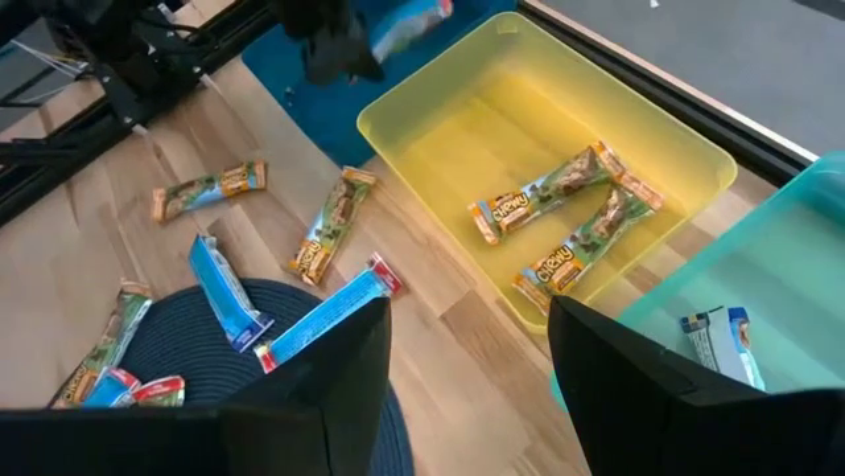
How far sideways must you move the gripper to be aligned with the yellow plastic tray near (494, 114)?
Approximately 5.6 cm right.

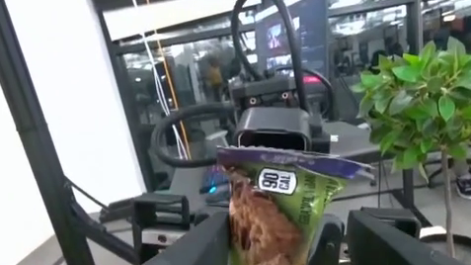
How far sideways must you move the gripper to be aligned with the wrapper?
Approximately 0.2 cm left.

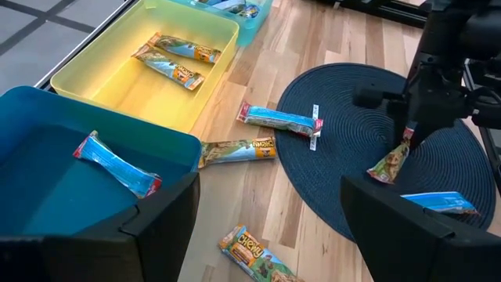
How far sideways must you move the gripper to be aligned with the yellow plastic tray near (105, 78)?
Approximately 25.9 cm left.

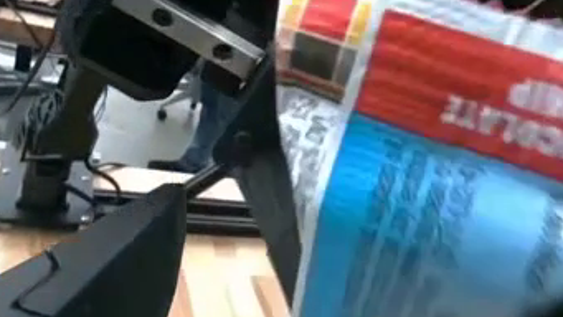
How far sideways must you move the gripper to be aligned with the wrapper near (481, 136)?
Approximately 1.2 cm right.

